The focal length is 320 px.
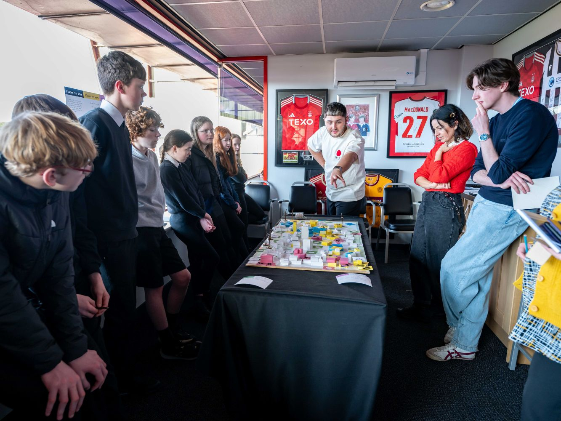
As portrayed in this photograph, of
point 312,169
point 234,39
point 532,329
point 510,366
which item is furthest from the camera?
point 312,169

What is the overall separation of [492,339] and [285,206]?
9.79 feet

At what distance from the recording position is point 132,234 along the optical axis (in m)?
1.55

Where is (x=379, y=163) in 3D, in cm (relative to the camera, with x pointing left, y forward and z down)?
(-135, 442, -63)

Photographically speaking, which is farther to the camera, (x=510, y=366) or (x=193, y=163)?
(x=193, y=163)

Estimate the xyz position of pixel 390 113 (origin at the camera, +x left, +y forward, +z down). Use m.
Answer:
(-1.45, 4.27, -1.27)

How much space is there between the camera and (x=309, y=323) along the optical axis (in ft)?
4.30

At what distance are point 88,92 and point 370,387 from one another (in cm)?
235

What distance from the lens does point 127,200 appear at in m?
1.49

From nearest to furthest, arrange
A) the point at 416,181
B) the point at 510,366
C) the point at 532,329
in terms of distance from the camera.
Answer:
the point at 532,329, the point at 510,366, the point at 416,181

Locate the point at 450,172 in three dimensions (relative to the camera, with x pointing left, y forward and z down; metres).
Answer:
(-1.10, 2.10, -0.24)

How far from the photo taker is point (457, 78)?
13.4 ft

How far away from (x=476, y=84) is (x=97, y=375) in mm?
2136

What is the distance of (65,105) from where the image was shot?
126 centimetres

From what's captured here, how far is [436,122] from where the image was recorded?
87.4 inches

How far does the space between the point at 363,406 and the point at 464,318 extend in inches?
42.3

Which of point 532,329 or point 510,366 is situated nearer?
point 532,329

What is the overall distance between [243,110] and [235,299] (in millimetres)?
4273

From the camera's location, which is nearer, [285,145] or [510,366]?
[510,366]

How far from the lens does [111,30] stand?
289 cm

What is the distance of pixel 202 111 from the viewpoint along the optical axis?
14.5 ft

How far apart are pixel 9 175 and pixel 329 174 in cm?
252

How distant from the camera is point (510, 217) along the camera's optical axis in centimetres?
171
